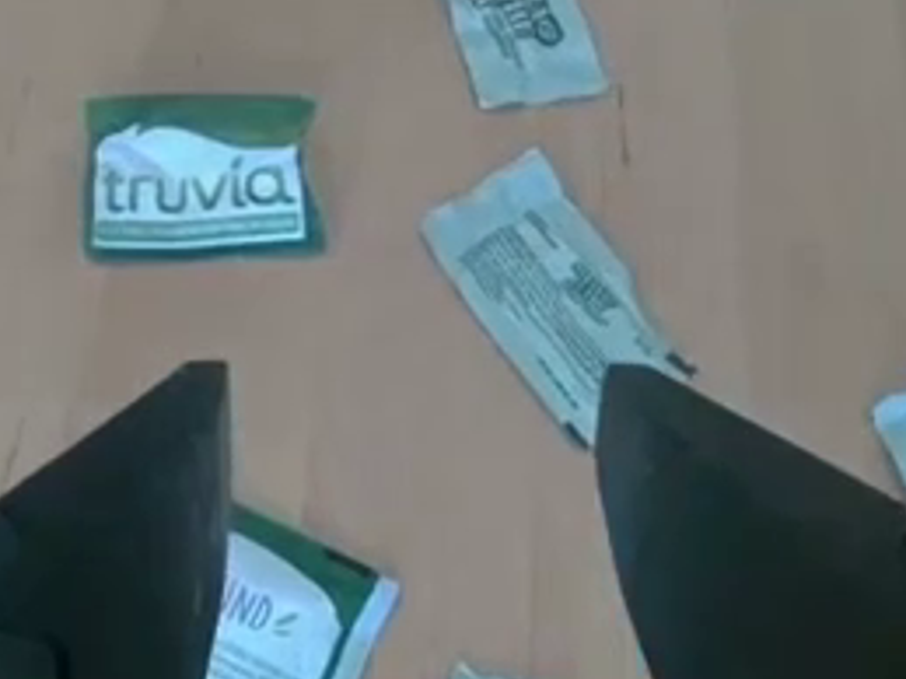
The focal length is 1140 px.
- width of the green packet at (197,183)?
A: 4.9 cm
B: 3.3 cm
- A
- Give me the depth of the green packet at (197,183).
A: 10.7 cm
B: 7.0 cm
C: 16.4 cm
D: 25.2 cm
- D
